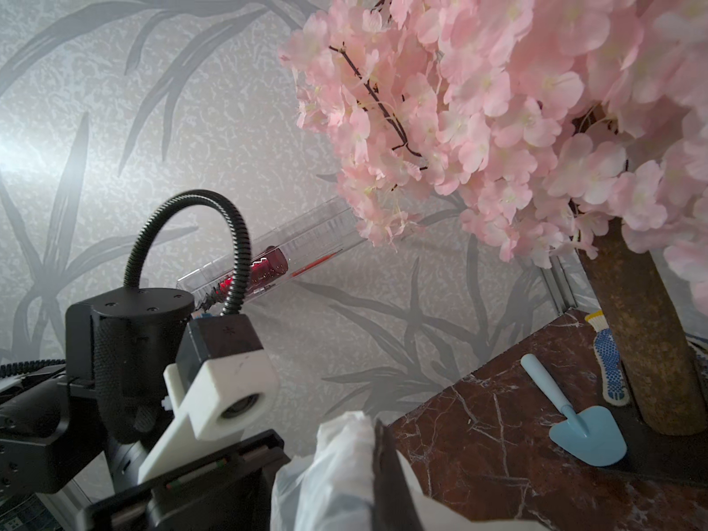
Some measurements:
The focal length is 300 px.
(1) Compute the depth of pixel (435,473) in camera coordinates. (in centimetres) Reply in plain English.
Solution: The depth of pixel (435,473) is 41.4 centimeters.
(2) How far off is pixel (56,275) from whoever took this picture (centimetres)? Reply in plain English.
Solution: Seen from the camera, pixel (56,275) lies at a depth of 56.1 centimeters.
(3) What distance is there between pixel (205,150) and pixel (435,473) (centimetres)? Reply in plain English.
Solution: The distance of pixel (205,150) from pixel (435,473) is about 61.7 centimeters.
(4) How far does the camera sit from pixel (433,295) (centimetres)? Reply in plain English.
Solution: The range from the camera to pixel (433,295) is 61.0 centimeters.
